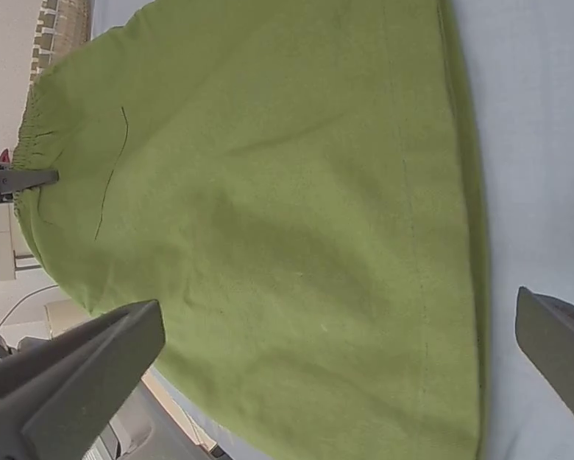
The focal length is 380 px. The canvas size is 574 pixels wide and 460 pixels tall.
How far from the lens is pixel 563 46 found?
8.0 cm

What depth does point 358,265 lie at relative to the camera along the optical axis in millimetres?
143

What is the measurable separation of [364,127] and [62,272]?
13.62 inches

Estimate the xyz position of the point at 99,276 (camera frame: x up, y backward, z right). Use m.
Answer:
(-0.048, -0.339, -0.168)

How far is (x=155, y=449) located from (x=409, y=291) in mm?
329

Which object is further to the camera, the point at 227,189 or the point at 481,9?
the point at 227,189

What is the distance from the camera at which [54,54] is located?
0.475 meters

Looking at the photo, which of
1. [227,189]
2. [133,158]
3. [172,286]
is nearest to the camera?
[227,189]

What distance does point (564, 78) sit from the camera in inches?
3.25

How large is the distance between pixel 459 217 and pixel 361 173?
0.038 m

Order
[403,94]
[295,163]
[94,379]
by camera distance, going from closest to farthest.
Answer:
[94,379]
[403,94]
[295,163]

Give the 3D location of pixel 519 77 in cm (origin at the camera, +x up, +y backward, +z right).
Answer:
(4.1, -9.3, 6.8)

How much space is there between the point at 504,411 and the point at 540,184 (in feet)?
0.255

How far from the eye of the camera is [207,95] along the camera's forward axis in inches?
8.10

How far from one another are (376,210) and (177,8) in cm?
18.6

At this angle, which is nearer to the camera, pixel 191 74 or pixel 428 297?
pixel 428 297

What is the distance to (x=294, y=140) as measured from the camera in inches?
6.26

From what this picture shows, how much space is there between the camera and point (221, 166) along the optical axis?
0.678 ft

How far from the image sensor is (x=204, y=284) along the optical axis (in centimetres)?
23.3

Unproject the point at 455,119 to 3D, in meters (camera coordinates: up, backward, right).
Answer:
(0.033, -0.110, 0.053)

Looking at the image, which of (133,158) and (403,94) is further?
(133,158)

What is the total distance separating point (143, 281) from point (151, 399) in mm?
189

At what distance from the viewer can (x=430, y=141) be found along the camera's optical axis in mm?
117
